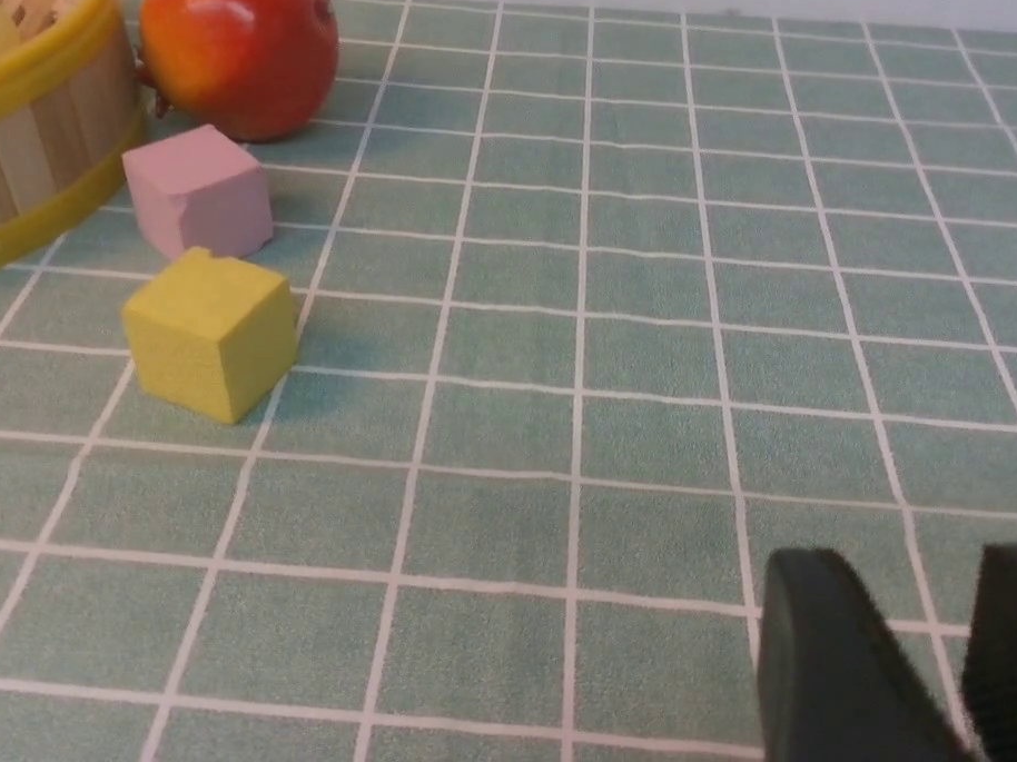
Is the yellow foam-like cube seen at (210, 335) more than 9 centimetres wide?
[1] Yes
[2] No
Answer:
[2] No
The spot occupied by the yellow foam-like cube seen at (210, 335) is where the pink cube seen at (197, 190) needs to end up; what move in the camera's left/right, up/down and forward/back directions gets it there?
[1] 2.0 centimetres left / 5.1 centimetres down / 5.5 centimetres back
[2] 2.0 centimetres right / 5.1 centimetres up / 5.5 centimetres back
[3] 2.0 centimetres left / 5.1 centimetres up / 5.5 centimetres back
[4] 2.0 centimetres right / 5.1 centimetres down / 5.5 centimetres back
Answer:
[4] 2.0 centimetres right / 5.1 centimetres down / 5.5 centimetres back
In which direction, left or right, would the shiny red-orange fruit seen at (238, 46) need to slide to be horizontally centred in this wrist-camera image?
[1] left
[2] right
Answer:
[2] right
The shiny red-orange fruit seen at (238, 46) doesn't move. Which direction in the frame, up or down, does the pink cube seen at (197, 190) have to travel to reach it?
[1] up
[2] down
Answer:
[1] up
